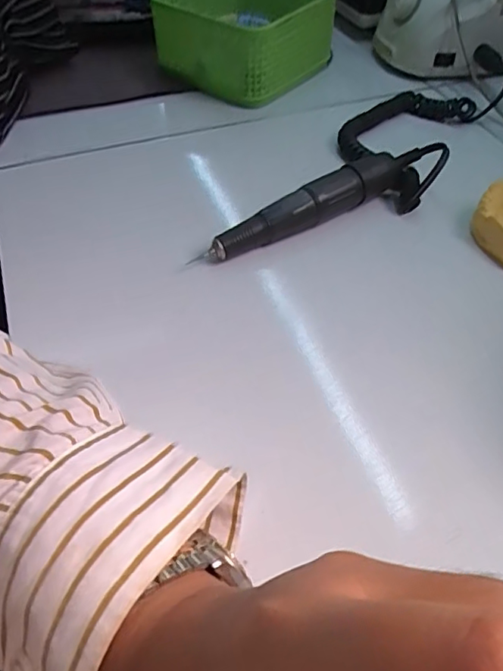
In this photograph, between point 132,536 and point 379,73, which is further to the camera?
point 379,73

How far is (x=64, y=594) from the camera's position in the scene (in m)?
0.150

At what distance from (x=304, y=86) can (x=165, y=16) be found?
0.139 metres

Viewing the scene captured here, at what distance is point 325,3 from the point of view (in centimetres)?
48.3

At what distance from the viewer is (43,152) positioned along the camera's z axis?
44.0 cm

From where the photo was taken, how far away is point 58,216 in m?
0.479

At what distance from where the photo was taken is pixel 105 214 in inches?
19.19

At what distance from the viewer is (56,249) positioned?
50.1 cm

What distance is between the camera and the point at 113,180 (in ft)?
1.505

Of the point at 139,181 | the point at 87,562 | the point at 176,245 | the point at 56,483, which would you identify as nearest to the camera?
the point at 87,562

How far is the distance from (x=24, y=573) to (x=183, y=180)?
373mm

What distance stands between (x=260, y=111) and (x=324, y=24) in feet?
0.364

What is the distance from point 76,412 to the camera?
0.208 metres

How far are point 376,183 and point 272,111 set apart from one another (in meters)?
0.150

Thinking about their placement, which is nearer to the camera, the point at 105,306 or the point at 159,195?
the point at 159,195

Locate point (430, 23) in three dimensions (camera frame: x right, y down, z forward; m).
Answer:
(0.162, -0.281, 0.493)

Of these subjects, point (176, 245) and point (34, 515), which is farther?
point (176, 245)

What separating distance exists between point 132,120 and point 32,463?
0.370 metres

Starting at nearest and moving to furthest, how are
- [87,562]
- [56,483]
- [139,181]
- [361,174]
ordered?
[87,562] → [56,483] → [361,174] → [139,181]

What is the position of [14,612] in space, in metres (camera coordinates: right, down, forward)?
(-0.070, 0.082, 0.156)

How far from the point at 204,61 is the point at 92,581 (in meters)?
0.471

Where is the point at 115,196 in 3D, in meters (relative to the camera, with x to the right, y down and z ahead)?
(-0.118, -0.120, 0.472)

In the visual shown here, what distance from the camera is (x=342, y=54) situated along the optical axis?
21.78 inches
